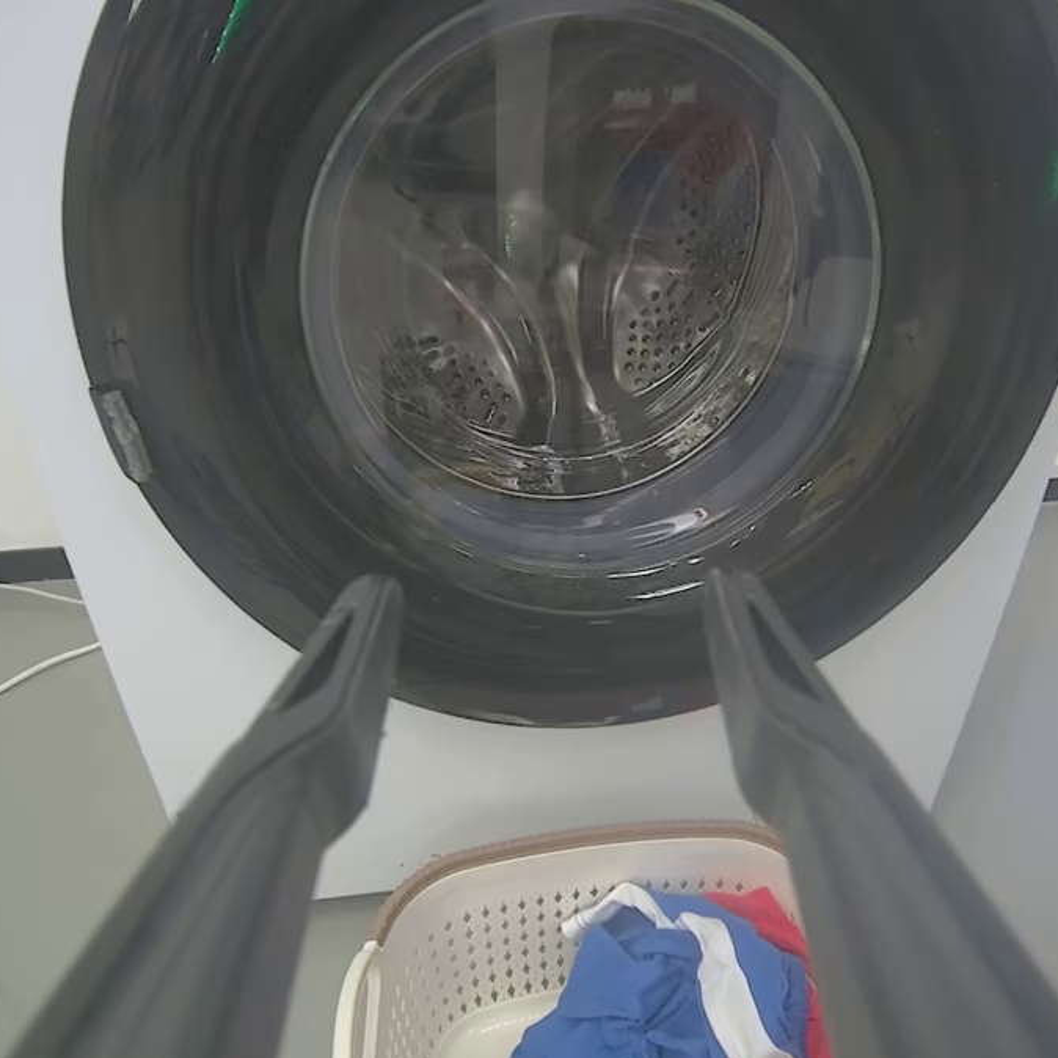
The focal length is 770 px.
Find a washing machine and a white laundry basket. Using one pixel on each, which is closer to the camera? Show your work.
Washing machine: pixel (532, 303), depth ≈ 43.9 cm
White laundry basket: pixel (462, 963), depth ≈ 53.1 cm
Compare the depths: 43.9 < 53.1
Closer: washing machine
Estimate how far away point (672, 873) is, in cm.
53.8
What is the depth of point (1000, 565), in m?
0.526
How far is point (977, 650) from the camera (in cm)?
56.7
